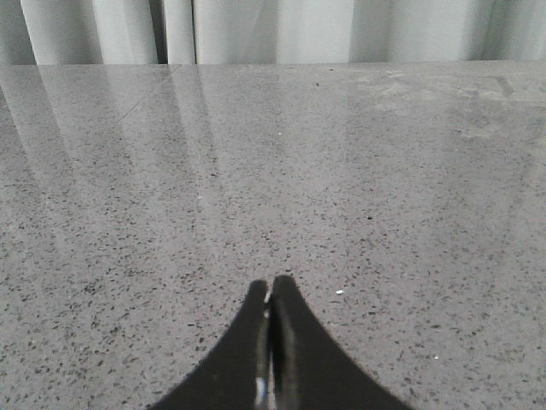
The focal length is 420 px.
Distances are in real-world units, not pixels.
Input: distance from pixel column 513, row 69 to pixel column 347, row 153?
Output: 36 centimetres
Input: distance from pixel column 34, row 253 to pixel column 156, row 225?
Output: 7 centimetres
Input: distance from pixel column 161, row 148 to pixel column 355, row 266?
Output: 22 centimetres
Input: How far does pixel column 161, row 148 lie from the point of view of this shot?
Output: 38 centimetres
